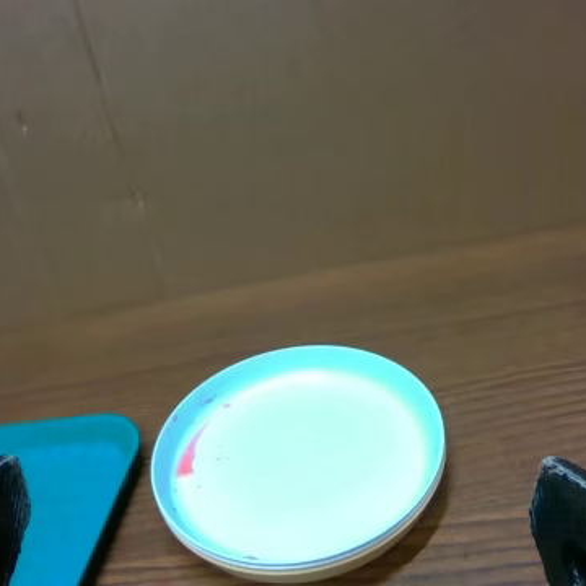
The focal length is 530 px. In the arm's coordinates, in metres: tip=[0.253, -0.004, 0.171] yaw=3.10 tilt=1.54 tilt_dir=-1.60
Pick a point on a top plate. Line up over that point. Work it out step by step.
Top plate: at (314, 448)
Where the gripper would land: below the image
Offset right in the image ≈ -0.012 m
Offset up in the image ≈ 0.196 m
Image right, in the arm's axes = (cos(yaw), sin(yaw)) = (cos(3.10), sin(3.10)) = (-0.999, 0.042)
Image up, in the arm's axes = (-sin(yaw), cos(yaw)) = (-0.042, -0.999)
Move = offset right · image right + offset up · image up = -0.012 · (-0.999, 0.042) + 0.196 · (-0.042, -0.999) = (0.004, -0.196) m
New position = tip + move = (0.253, -0.004) + (0.004, -0.196) = (0.257, -0.200) m
Distance to move = √(0.004² + (-0.196)²) = 0.196 m
Lined up before the move (within 0.02 m)? 0.196 ≥ 0.02, so no
